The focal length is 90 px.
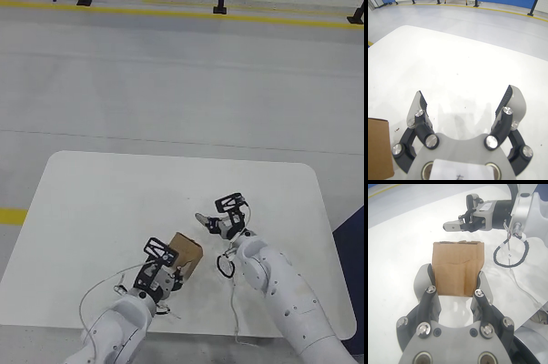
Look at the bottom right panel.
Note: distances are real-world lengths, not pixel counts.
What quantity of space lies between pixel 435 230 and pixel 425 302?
33.2 cm

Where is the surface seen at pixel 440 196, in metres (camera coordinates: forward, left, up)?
(1.607, 0.353, 1.526)

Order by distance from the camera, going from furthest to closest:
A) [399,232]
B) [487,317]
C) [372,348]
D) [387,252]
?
[399,232], [387,252], [372,348], [487,317]

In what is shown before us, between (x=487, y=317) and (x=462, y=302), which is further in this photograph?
(x=462, y=302)

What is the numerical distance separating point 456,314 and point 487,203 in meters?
0.279

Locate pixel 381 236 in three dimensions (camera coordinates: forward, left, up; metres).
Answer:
(0.331, 0.316, 0.154)

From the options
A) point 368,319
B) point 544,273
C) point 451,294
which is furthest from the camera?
point 544,273

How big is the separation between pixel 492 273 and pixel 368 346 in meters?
0.396

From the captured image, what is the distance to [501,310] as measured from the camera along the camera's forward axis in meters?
0.227

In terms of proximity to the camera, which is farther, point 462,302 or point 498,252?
point 498,252

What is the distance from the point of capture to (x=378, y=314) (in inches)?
8.79

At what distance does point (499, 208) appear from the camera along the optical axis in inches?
6.35

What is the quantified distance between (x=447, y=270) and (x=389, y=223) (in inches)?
17.31

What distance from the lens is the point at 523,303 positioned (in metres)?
0.233

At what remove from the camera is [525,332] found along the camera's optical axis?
0.471 metres

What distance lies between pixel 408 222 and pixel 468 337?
18.11 inches

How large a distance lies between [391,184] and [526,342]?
3.718 metres

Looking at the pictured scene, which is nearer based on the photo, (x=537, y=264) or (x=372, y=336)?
(x=372, y=336)

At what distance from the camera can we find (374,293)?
246 millimetres

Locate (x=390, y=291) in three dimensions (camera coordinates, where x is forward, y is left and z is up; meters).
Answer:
(0.248, 0.201, -0.052)

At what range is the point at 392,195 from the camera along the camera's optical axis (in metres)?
1.726

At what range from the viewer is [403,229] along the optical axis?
34.3cm

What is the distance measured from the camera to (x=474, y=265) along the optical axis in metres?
0.121
